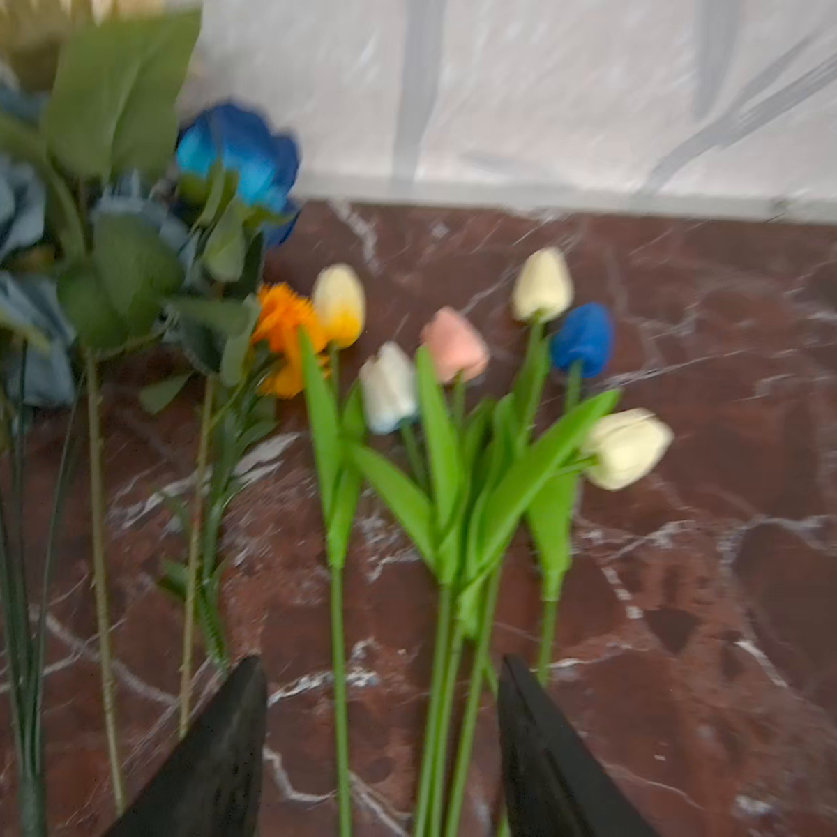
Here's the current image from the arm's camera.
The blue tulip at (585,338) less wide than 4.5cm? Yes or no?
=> Yes
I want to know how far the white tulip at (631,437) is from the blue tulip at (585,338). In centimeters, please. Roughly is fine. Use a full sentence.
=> The actual distance between the white tulip at (631,437) and the blue tulip at (585,338) is close to 6cm.
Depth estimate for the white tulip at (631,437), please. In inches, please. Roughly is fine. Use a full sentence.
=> In camera coordinates, the white tulip at (631,437) has a depth of 10in.
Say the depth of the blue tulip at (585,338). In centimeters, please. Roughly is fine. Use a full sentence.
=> In camera coordinates, the blue tulip at (585,338) has a depth of 28cm.
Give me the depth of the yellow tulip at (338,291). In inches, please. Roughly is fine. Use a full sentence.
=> Measured from the camera, the yellow tulip at (338,291) is 11in away.
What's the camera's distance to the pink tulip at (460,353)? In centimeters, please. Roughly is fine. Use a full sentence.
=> In this image, the depth of the pink tulip at (460,353) is roughly 26cm.
